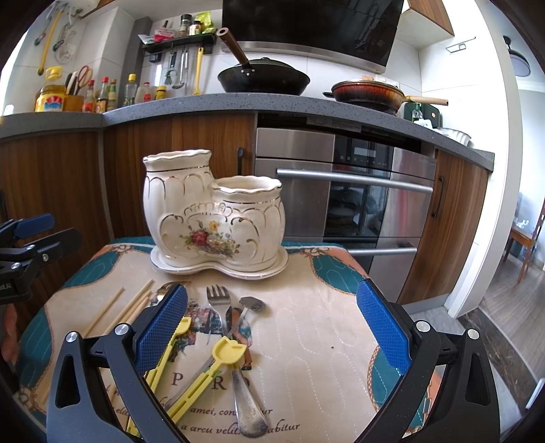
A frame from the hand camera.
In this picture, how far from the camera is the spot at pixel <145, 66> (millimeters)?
767 mm
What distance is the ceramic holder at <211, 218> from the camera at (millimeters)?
215 mm
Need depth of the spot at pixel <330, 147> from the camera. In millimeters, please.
502 mm
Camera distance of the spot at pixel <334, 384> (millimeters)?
123 mm
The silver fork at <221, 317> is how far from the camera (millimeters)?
181 mm
